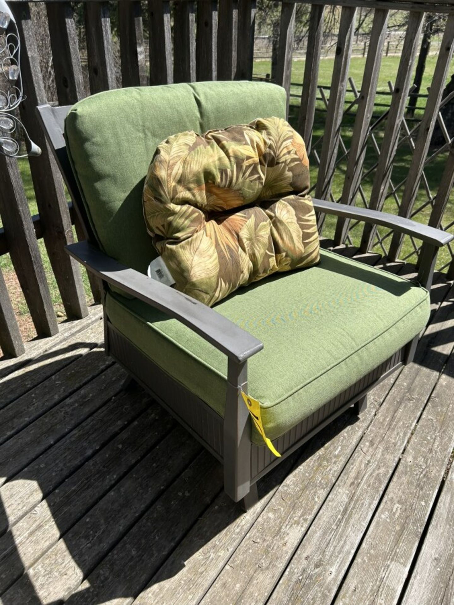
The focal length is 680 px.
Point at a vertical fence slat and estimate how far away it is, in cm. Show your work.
Location: (394, 123)
Edges: (365, 252), (417, 13)
Apparent size = √((417 − 365)² + (252 − 13)²) = 245 px
Physical size ≈ 84.0 cm
Depth = focal length × physical size / apparent size = 680 × 84.0 / 245 = 233.1 cm
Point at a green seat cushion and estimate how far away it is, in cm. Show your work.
Location: (292, 335)
Edges: (149, 357), (428, 316)
Apparent size = √((428 − 149)² + (357 − 316)²) = 282 px
Physical size ≈ 67.9 cm
Depth = focal length × physical size / apparent size = 680 × 67.9 / 282 = 163.7 cm
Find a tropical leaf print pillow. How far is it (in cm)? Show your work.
Location: (230, 206)
Edges: (169, 268), (299, 137)
Apparent size = √((299 − 169)² + (268 − 137)²) = 185 px
Physical size ≈ 47.4 cm
Depth = focal length × physical size / apparent size = 680 × 47.4 / 185 = 174.2 cm
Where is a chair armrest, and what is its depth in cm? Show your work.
Location: (171, 303)
Edges: (69, 245), (256, 352)
Apparent size = √((256 − 69)² + (352 − 245)²) = 215 px
Physical size ≈ 47.0 cm
Depth = focal length × physical size / apparent size = 680 × 47.0 / 215 = 148.7 cm
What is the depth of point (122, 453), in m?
1.763
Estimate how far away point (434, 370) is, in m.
2.071
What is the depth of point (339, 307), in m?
1.703
